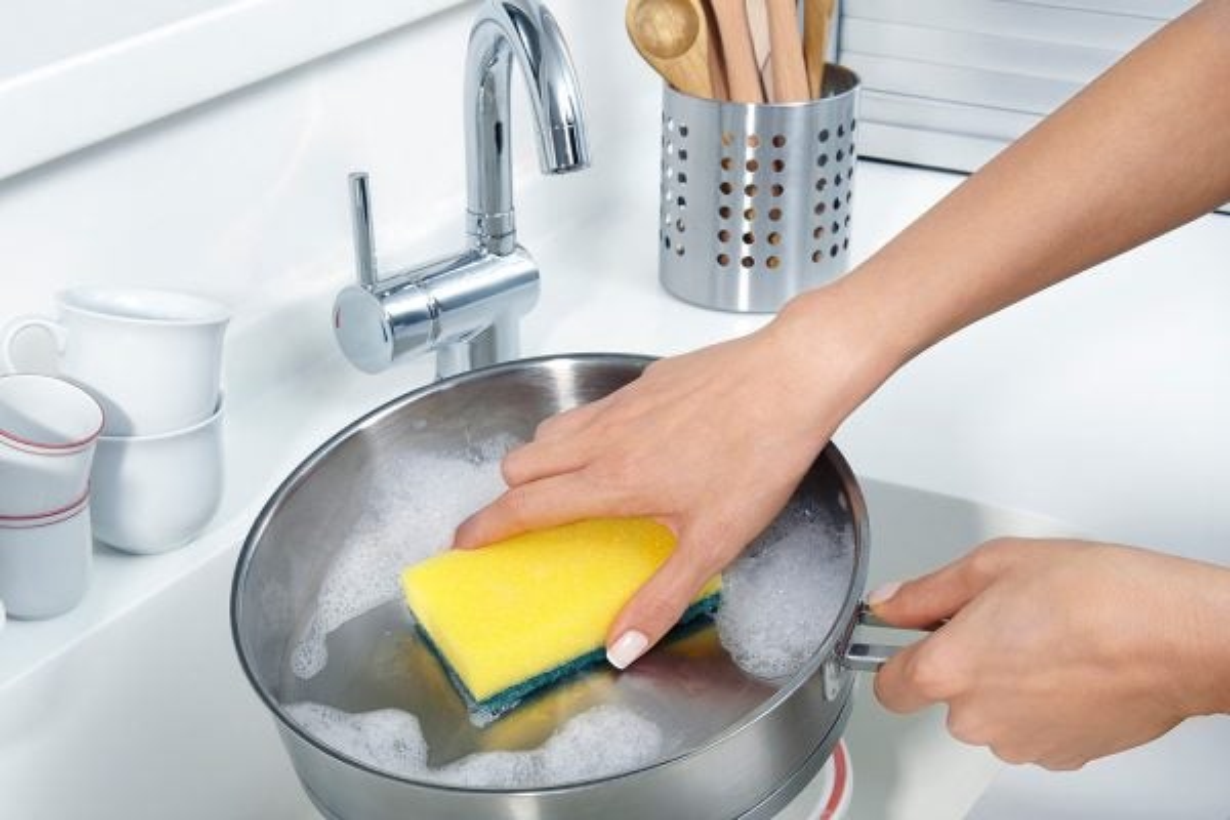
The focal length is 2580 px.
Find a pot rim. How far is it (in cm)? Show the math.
Location: (673, 759)
Endpoints: (236, 562), (857, 605)
Apparent span = √((857 − 236)² + (605 − 562)²) = 622 px
Physical span ≈ 24.9 cm
Depth = focal length × physical span ÷ apparent span = 2580 × 24.9 ÷ 622 = 103.3 cm
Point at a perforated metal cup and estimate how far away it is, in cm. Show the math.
Location: (757, 195)
Endpoints: (695, 302), (829, 66)
Apparent span = √((829 − 695)² + (302 − 66)²) = 271 px
Physical span ≈ 15.6 cm
Depth = focal length × physical span ÷ apparent span = 2580 × 15.6 ÷ 271 = 148.5 cm
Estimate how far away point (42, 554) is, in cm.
114.7
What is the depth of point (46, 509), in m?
1.13
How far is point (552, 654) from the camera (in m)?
1.10
